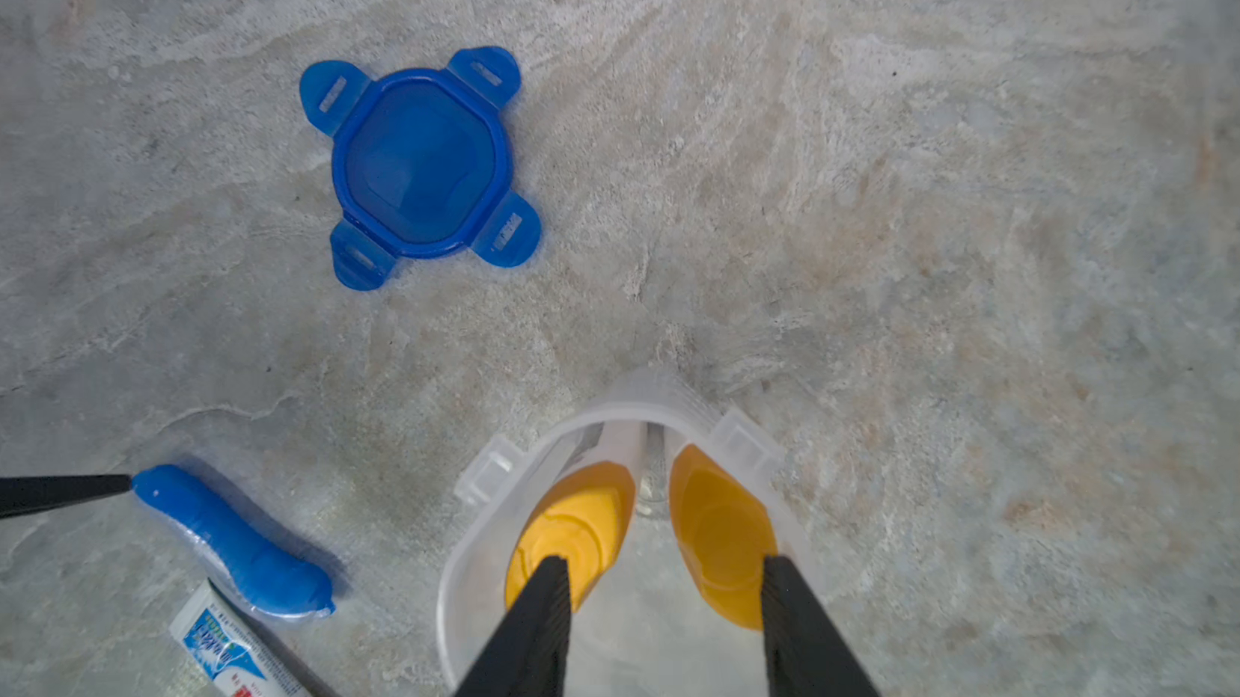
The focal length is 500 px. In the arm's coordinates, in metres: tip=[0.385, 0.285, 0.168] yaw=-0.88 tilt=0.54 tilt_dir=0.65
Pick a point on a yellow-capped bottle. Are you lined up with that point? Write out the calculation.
Yellow-capped bottle: pixel (579, 518)
Where the gripper would land: (675, 521)
Offset right in the picture ≈ -0.024 m
Offset up in the picture ≈ 0.001 m
Picture right, in the arm's axes = (cos(yaw), sin(yaw)) = (cos(-0.88), sin(-0.88)) = (0.637, -0.771)
Picture up, in the arm's axes = (-sin(yaw), cos(yaw)) = (0.771, 0.637)
Move = offset right × picture right + offset up × picture up = -0.024 × (0.637, -0.771) + 0.001 × (0.771, 0.637) = (-0.015, 0.019) m
New position = tip + move = (0.385, 0.285) + (-0.015, 0.019) = (0.370, 0.304) m
Length of the move = √((-0.015)² + 0.019²) = 0.024 m
Lined up (within 0.02 m)? 0.024 ≥ 0.02, so no
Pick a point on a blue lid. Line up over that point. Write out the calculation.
Blue lid: pixel (429, 200)
Where the gripper would land: (675, 521)
Offset right in the picture ≈ -0.117 m
Offset up in the picture ≈ 0.105 m
Picture right, in the arm's axes = (cos(yaw), sin(yaw)) = (cos(-0.88), sin(-0.88)) = (0.637, -0.771)
Picture up, in the arm's axes = (-sin(yaw), cos(yaw)) = (0.771, 0.637)
Move = offset right × picture right + offset up × picture up = -0.117 × (0.637, -0.771) + 0.105 × (0.771, 0.637) = (0.006, 0.157) m
New position = tip + move = (0.385, 0.285) + (0.006, 0.157) = (0.391, 0.442) m
Length of the move = √(0.006² + 0.157²) = 0.157 m
Already lined up (within 0.02 m)? 0.157 ≥ 0.02, so no
